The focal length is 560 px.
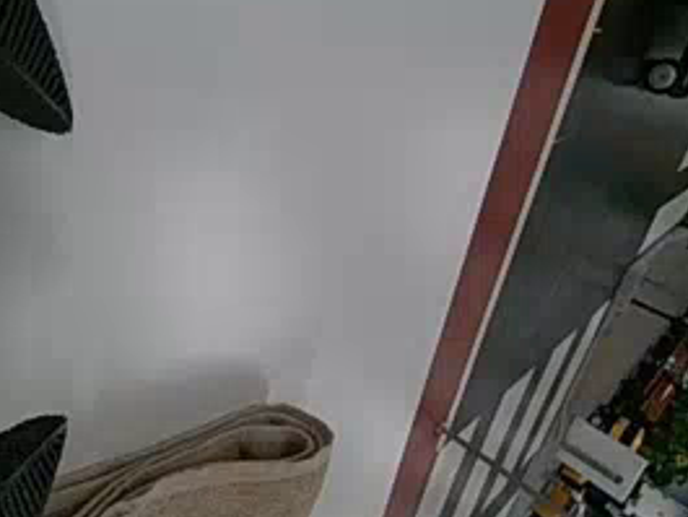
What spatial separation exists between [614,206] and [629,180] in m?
0.213

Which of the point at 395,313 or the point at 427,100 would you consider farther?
the point at 395,313

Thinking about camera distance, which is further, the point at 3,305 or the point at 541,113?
the point at 541,113

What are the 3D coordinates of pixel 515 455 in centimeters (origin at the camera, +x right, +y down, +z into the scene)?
(163.5, 190.6, 552.9)

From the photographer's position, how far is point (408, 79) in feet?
1.029

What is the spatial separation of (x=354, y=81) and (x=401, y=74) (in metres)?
0.038

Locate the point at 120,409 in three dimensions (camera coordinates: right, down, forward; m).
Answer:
(-0.104, 0.070, 0.252)

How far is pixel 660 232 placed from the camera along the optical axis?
6262 mm

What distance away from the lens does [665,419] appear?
911.9 cm

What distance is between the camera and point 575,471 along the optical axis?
7.232 meters

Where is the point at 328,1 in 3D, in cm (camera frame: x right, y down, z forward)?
(-0.7, -11.1, 24.4)

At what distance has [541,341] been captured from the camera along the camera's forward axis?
4.362m

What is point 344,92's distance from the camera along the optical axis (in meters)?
0.277

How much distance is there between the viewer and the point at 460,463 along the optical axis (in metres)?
4.220

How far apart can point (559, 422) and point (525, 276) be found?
384.0 cm

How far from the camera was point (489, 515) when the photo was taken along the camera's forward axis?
6.066 m

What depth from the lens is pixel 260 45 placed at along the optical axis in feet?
0.742

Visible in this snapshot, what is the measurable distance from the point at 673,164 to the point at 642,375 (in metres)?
5.312

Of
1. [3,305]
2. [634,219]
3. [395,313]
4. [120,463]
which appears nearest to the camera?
[3,305]

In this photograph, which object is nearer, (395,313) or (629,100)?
(395,313)

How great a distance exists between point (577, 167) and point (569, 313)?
1.768 metres

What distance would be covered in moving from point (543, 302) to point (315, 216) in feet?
12.939

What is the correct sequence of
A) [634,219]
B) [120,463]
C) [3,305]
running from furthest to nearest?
[634,219] → [120,463] → [3,305]
